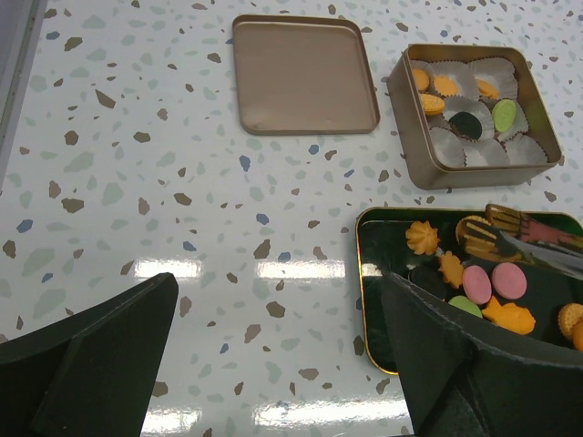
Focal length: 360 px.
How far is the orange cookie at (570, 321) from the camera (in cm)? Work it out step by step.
Physical size ≈ 4.3 cm
Edge pixels: (570, 303), (570, 340)
Size in the image = 340 − 303 = 37 px
Depth = focal length × physical size ÷ size in the image = 360 × 4.3 ÷ 37 = 41.8 cm
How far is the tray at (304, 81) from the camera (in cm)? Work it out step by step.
Physical size ≈ 18.8 cm
Edge pixels: (236, 75), (370, 73)
Size in the image = √((370 − 236)² + (75 − 73)²) = 134 px
Depth = focal length × physical size ÷ size in the image = 360 × 18.8 ÷ 134 = 50.5 cm
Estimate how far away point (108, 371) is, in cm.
9.3
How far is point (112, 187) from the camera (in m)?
0.388
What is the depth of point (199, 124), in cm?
43.1
